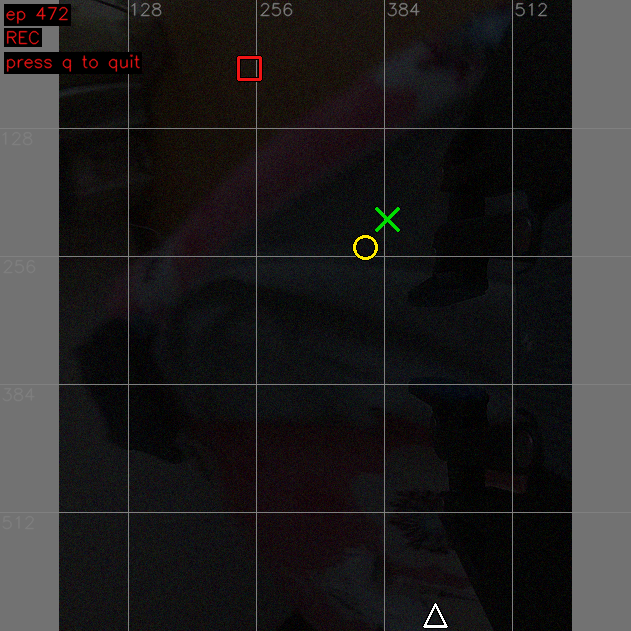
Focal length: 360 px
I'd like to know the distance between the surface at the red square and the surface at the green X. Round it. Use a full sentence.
The distance separating the surface at the red square and the surface at the green X is roughly 93 cm.
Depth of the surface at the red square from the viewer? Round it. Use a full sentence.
Along the camera's viewing axis, the surface at the red square is 89 cm out.
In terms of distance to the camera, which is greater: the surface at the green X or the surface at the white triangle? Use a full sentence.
In this photo, of the surface at the green X and the surface at the white triangle, the more distant one is the surface at the white triangle.
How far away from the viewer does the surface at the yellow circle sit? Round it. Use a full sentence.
The depth of the surface at the yellow circle is 30 cm.
